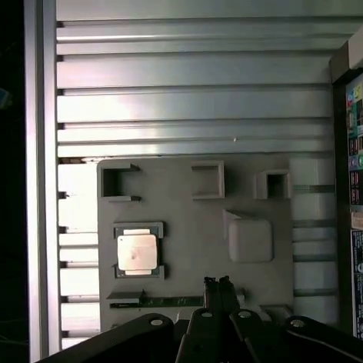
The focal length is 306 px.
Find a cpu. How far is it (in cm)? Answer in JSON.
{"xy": [137, 251], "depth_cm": 32.6}
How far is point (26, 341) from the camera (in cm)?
117.1
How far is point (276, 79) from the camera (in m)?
0.349
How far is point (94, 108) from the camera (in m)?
0.350
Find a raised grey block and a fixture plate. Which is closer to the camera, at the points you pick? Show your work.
Raised grey block: at (250, 237), depth ~ 20.2 cm
Fixture plate: at (187, 208), depth ~ 34.1 cm
Compare the depths: 20.2 < 34.1
Closer: raised grey block
